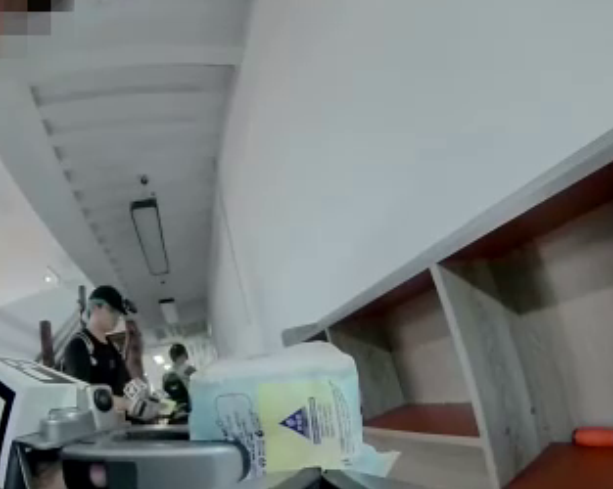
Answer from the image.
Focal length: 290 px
From where the picture was taken, point (314, 139) is about 86.6 centimetres away.
From the camera's viewpoint, the closer of point (390, 356) and point (257, 151) is point (390, 356).
The front-to-back separation from point (377, 400) back to point (351, 202) is 19.2 centimetres.
Between point (590, 431) and point (245, 222), the object deeper in the scene is point (245, 222).
The distance of point (390, 356) from point (257, 151) is about 111.2 centimetres.
